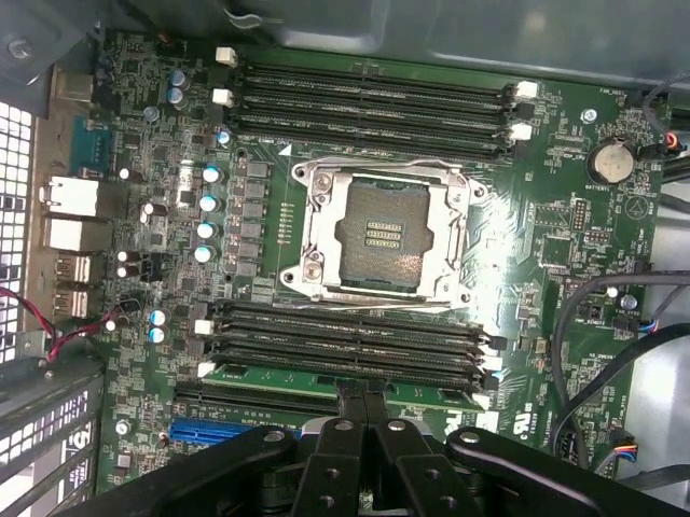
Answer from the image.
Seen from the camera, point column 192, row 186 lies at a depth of 22.7 cm.
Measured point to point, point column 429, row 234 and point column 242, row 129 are 11.3 cm apart.
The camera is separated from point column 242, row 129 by 22.2 cm.
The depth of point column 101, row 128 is 22.3 cm.
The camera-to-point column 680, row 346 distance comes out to 23.2 cm.
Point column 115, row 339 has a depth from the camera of 23.2 cm.
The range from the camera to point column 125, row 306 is 21.4 cm.
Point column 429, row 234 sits 22.3 cm from the camera.
